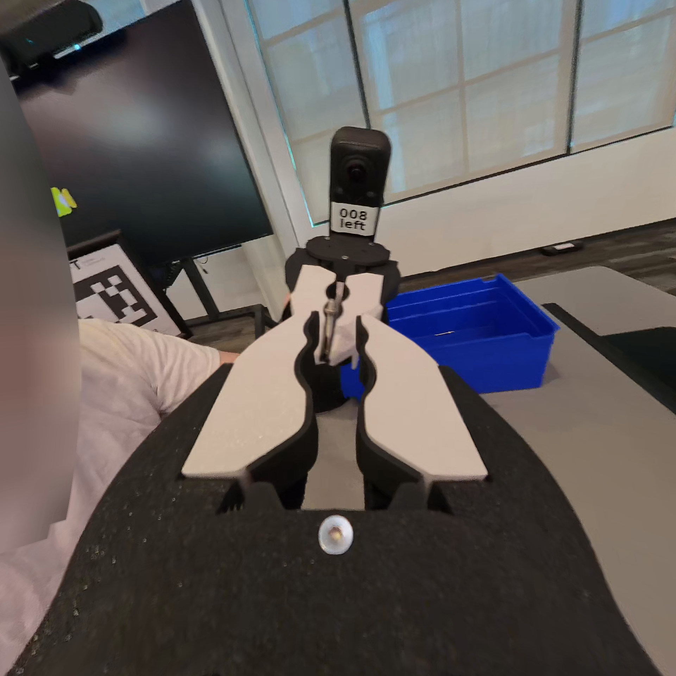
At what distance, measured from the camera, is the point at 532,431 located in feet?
1.147

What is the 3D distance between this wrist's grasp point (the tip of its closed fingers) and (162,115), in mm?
1815

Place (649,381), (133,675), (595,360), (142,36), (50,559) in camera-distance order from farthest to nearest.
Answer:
(142,36)
(595,360)
(649,381)
(50,559)
(133,675)

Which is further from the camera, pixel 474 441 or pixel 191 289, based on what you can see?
pixel 191 289

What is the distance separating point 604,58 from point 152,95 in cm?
306.0

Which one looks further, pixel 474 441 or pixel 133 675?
pixel 474 441

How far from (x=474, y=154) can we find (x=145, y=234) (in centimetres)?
261.8

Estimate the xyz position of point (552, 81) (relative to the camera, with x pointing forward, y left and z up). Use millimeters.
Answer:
(2168, -1643, 1961)

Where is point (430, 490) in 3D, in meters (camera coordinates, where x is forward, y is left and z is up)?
(0.062, -0.020, -0.033)

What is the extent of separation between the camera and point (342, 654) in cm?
3.7

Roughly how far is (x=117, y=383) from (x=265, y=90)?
2.881 meters

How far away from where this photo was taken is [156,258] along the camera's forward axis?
5.662 ft

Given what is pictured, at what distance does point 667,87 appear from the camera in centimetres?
210.9

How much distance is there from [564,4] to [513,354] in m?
3.141

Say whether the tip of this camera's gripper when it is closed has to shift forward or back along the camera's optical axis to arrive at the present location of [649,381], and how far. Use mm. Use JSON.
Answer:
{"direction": "forward", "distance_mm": 222}

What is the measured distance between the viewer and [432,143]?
8.008 ft

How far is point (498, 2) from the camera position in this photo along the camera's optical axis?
6.564ft

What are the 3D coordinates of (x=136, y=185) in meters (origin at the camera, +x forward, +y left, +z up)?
(1.523, 1.081, 0.818)

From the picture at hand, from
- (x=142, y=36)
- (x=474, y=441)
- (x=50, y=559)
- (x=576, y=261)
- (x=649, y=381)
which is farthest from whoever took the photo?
(x=576, y=261)

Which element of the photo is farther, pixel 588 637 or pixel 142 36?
pixel 142 36

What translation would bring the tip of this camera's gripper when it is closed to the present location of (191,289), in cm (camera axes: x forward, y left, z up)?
(304.3, 164.3, 53.7)

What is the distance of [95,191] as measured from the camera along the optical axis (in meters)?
1.555

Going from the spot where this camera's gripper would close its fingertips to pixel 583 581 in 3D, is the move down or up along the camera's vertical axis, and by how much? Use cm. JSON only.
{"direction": "down", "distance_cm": 5.1}

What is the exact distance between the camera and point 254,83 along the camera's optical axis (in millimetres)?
2306

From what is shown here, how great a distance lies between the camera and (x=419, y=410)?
0.077 m

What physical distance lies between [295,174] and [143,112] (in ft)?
4.662

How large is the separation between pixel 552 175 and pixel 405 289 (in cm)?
149.8
